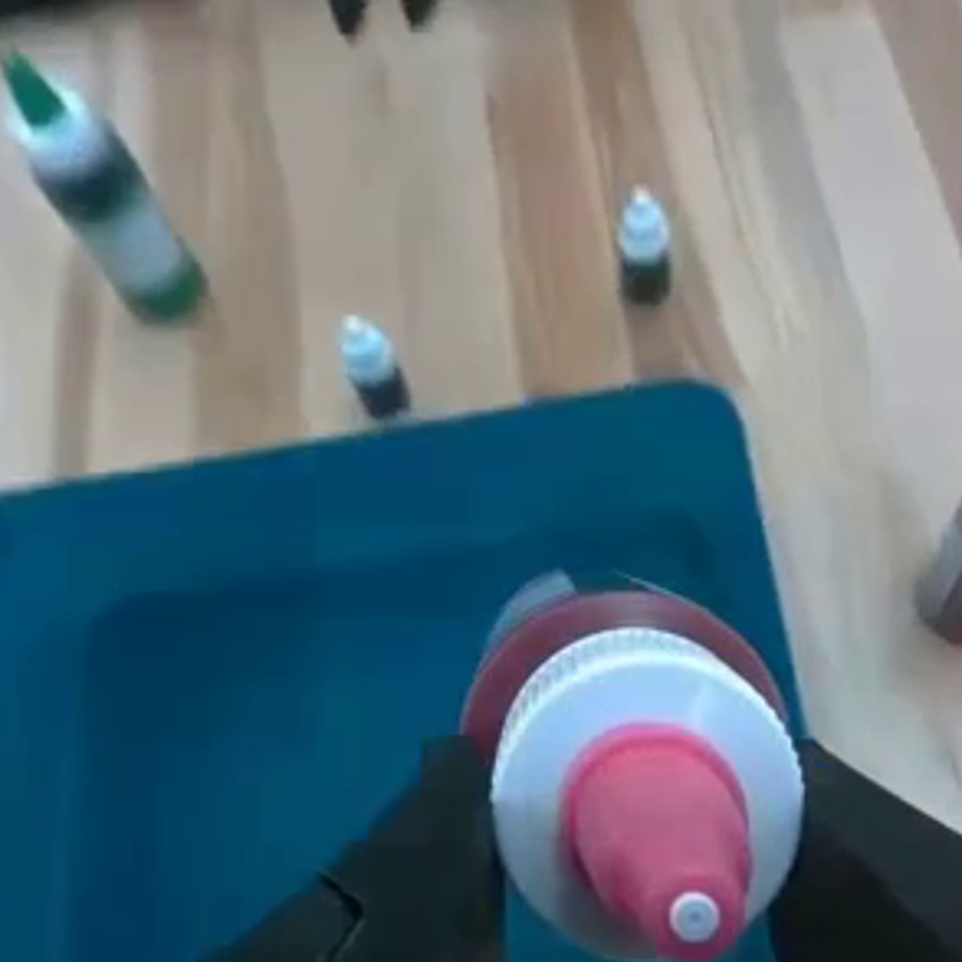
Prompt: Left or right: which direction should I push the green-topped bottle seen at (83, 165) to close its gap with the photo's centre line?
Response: right

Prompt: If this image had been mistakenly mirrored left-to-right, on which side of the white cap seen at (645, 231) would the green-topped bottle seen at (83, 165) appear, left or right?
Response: right

